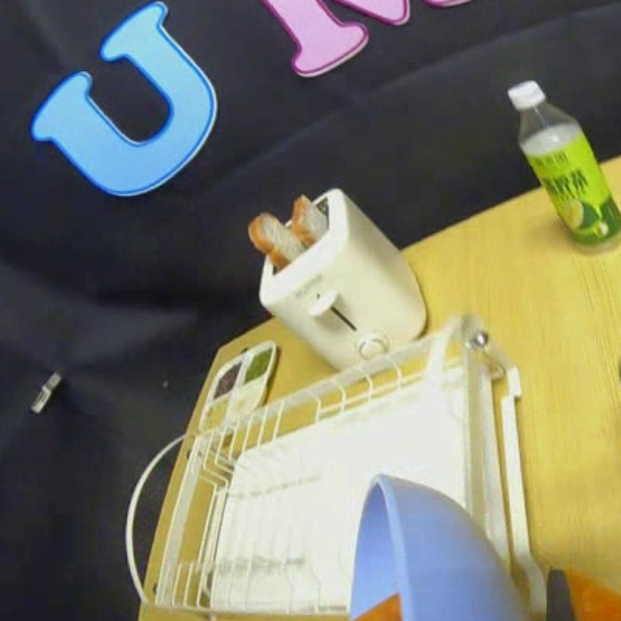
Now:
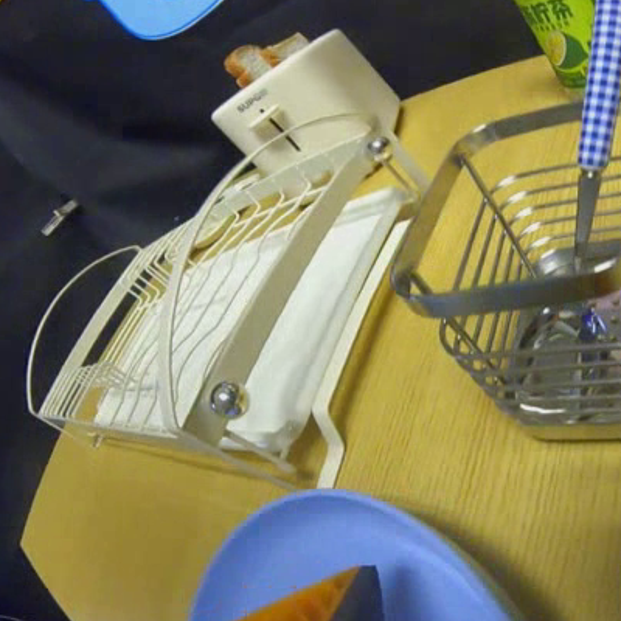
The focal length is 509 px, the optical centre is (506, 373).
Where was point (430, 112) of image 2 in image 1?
[439, 263]
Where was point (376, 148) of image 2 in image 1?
[478, 335]
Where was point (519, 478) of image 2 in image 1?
out of view
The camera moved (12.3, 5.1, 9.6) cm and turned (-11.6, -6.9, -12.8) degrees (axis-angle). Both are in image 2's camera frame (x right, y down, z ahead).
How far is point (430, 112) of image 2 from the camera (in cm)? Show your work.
In image 1: (439, 263)
Lens distortion: too large to triangulate
Estimated depth ≈ 51.0 cm
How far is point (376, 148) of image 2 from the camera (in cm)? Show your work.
In image 1: (478, 335)
Lens distortion: too large to triangulate
Estimated depth ≈ 28.3 cm
